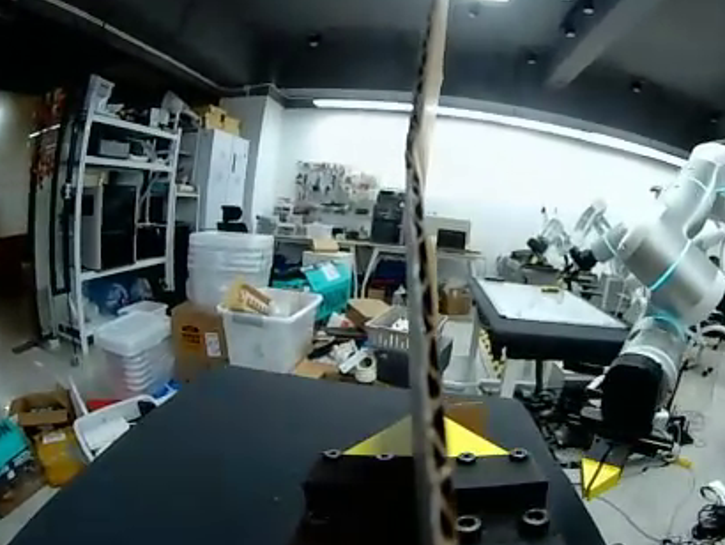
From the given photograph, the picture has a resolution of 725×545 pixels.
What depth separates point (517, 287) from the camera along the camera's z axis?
2.067 meters

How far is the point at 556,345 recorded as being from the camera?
1176mm

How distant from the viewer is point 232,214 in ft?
11.770

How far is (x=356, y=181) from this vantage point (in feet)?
16.640

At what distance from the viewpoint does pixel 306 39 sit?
4.256 meters

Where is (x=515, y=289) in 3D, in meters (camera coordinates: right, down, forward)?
(0.873, 0.095, 2.015)

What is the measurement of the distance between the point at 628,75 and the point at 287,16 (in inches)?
167.77

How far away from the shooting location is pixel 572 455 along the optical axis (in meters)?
1.437

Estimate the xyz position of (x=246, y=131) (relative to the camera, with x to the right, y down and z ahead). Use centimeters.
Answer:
(-161.7, -187.1, 464.0)

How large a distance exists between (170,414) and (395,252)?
408.4 centimetres

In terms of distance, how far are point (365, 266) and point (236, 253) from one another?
9.665 ft

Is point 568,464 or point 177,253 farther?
point 177,253

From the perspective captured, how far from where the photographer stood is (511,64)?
157.38 inches

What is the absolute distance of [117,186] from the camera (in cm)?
251.4

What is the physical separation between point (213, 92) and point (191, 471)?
5.386 m

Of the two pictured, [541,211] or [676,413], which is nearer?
[676,413]

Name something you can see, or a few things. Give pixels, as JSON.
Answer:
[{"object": "cardboard", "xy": [430, 222]}]

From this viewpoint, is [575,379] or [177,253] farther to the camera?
[177,253]
